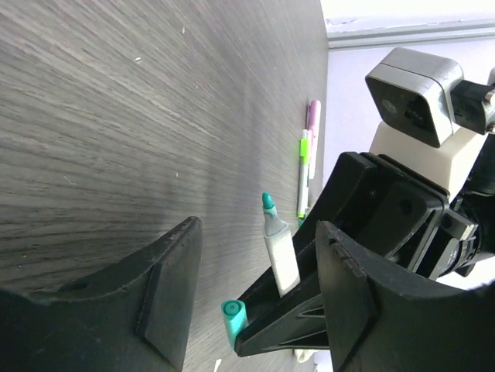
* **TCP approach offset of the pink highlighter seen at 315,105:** 33.1 cm
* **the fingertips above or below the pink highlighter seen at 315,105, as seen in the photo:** below
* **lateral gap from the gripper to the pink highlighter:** right by 7.9 cm
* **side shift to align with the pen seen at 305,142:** right by 6.1 cm
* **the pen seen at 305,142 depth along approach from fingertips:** 26.0 cm
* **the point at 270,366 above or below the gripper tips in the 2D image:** below
